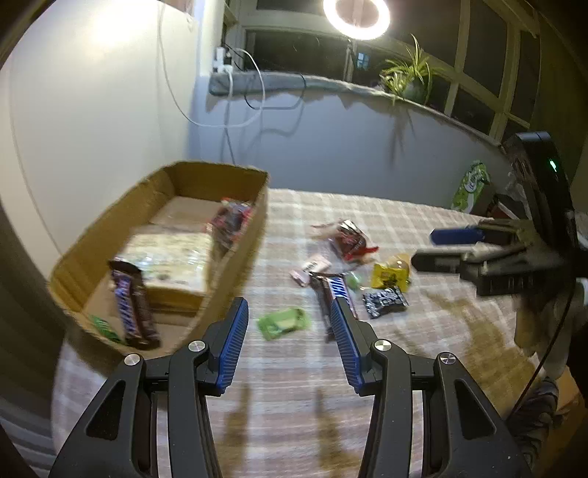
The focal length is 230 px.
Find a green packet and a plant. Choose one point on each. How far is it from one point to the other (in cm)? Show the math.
Green packet: at (283, 321), depth ≈ 19.8 cm
Plant: at (407, 77), depth ≈ 53.5 cm
Gap in the image plane ≈ 76.4 cm
Depth gap = 53.5 - 19.8 = 33.7 cm
Straight-line distance = sqrt(gap in the image plane^2 + depth gap^2) = sqrt(76.4^2 + 33.7^2) = 83.5 cm
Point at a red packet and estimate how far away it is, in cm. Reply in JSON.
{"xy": [231, 221], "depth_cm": 23.3}
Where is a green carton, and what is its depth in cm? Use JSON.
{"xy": [472, 186], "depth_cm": 74.6}
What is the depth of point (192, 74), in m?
0.478
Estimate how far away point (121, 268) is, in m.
0.149
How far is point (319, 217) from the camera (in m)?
0.331
